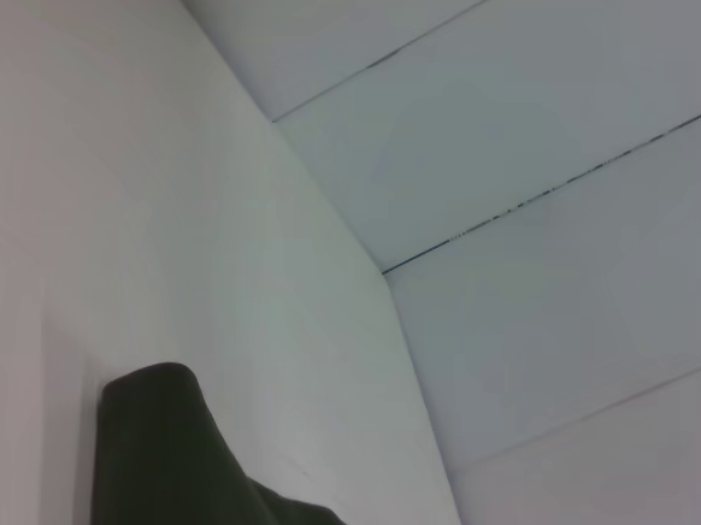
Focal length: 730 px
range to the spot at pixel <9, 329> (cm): 32
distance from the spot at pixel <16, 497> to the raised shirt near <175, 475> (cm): 7
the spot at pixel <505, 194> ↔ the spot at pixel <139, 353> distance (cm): 85
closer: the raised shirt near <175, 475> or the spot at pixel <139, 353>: raised shirt near <175, 475>
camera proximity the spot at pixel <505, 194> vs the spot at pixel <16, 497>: spot at pixel <16, 497>
